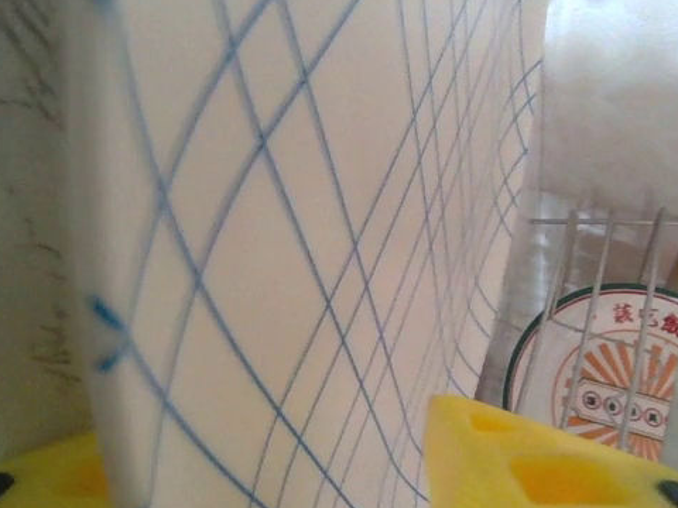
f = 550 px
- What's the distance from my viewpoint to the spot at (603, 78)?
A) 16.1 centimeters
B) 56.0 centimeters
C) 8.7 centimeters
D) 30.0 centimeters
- D
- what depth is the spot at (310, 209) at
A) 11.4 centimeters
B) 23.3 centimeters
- A
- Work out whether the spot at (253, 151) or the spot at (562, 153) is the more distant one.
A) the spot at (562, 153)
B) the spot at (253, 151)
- A
